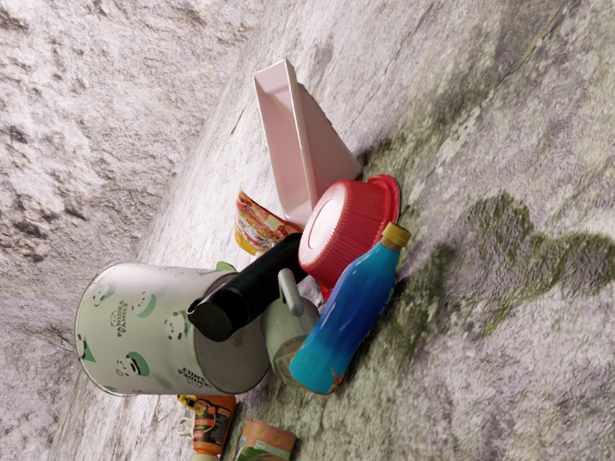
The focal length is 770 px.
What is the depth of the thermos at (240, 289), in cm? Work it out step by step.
Edges: (187, 315), (301, 236)
Physical size across the line of sight ≈ 19.7 cm
Apparent size = √((301 − 187)² + (315 − 236)²) = 139 px
Distance from the camera = focal length × physical size / apparent size = 770 × 19.7 / 139 = 109.1 cm
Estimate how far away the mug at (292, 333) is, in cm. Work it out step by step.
Edges: (281, 269), (296, 383)
Physical size across the line of sight ≈ 14.9 cm
Apparent size = √((296 − 281)² + (383 − 269)²) = 115 px
Distance from the camera = focal length × physical size / apparent size = 770 × 14.9 / 115 = 99.8 cm
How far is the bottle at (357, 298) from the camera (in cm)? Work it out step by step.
Edges: (401, 226), (306, 387)
Physical size across the line of sight ≈ 22.0 cm
Apparent size = √((401 − 306)² + (387 − 226)²) = 187 px
Distance from the camera = focal length × physical size / apparent size = 770 × 22.0 / 187 = 90.6 cm
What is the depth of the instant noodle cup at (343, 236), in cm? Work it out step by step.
Edges: (390, 175), (305, 272)
Physical size across the line of sight ≈ 17.5 cm
Apparent size = √((390 − 305)² + (272 − 175)²) = 129 px
Distance from the camera = focal length × physical size / apparent size = 770 × 17.5 / 129 = 104.5 cm
